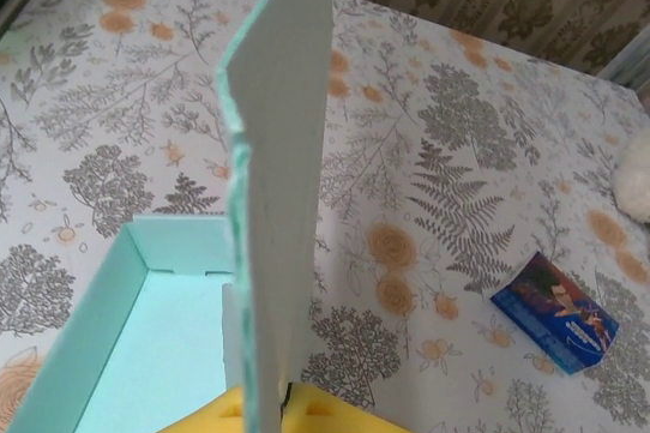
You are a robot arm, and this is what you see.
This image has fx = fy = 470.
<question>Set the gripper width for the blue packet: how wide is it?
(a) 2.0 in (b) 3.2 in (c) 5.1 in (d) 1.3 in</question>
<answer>a</answer>
